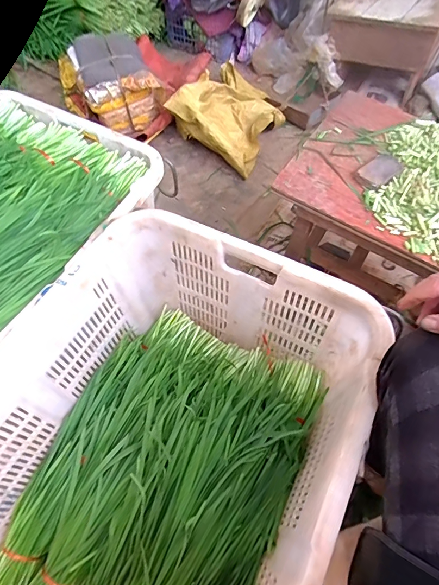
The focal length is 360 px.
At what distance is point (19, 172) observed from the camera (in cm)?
66.5

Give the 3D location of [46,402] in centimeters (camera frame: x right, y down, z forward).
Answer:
(-29.0, 18.5, 60.2)

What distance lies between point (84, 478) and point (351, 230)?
62.9 cm

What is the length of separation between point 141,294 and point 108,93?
2.911ft

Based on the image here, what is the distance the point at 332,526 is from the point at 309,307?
0.33 metres

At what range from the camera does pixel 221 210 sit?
118.9cm

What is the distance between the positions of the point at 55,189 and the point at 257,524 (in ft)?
2.22

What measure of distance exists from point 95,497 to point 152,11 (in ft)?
6.85

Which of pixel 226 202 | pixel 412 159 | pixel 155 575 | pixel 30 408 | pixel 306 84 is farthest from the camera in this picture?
pixel 306 84

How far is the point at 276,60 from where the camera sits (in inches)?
70.00

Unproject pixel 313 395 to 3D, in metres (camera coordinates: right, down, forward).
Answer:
(0.185, 0.203, 0.701)

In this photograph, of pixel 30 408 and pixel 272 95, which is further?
pixel 272 95

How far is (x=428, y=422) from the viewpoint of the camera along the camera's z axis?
0.34 m

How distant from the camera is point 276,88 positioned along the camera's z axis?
1.79 metres

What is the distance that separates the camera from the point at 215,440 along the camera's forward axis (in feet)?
1.89

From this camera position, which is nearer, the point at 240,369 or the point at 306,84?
the point at 240,369

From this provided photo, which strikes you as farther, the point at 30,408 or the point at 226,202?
the point at 226,202

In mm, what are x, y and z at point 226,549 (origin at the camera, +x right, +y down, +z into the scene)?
(10, 385, 535)

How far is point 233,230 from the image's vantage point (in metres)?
1.18

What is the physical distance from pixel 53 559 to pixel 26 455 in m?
0.17

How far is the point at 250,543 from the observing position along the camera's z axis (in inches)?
21.82

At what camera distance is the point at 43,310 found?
1.769 feet

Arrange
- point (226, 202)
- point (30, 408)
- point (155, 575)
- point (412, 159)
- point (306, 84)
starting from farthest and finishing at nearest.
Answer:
point (306, 84), point (226, 202), point (412, 159), point (30, 408), point (155, 575)
